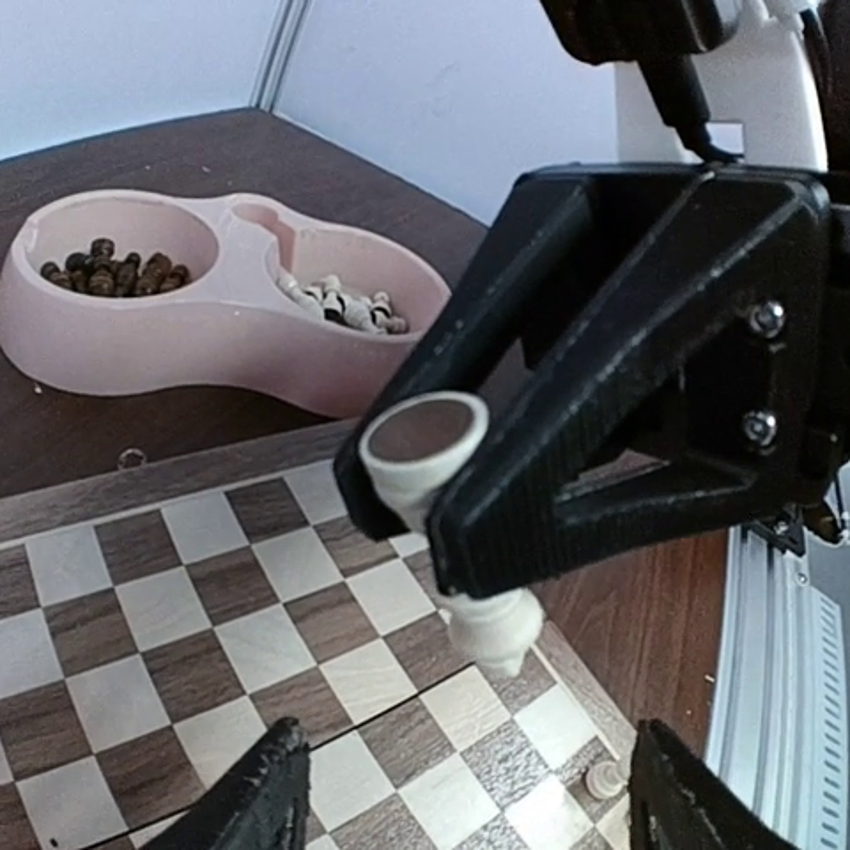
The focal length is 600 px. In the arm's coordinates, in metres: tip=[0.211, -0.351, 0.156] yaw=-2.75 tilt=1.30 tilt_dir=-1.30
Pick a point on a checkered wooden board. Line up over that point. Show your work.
Checkered wooden board: pixel (92, 664)
Where the gripper would land: (336, 847)
Error right in the picture ≈ -0.097 m
Error up in the picture ≈ 0.042 m
Picture right, in the arm's axes = (cos(yaw), sin(yaw)) = (cos(-2.75), sin(-2.75)) = (-0.924, -0.382)
Picture up, in the arm's axes = (-sin(yaw), cos(yaw)) = (0.382, -0.924)
Move = error right * picture right + error up * picture up = -0.097 * (-0.924, -0.382) + 0.042 * (0.382, -0.924) = (0.106, -0.002) m
Goal = tip + move = (0.211, -0.351) + (0.106, -0.002) = (0.317, -0.353) m
Distance to move = sqrt(0.106^2 + (-0.002)^2) = 0.106 m
Lined up to begin with (within 0.02 m)? 0.106 >= 0.02, so no
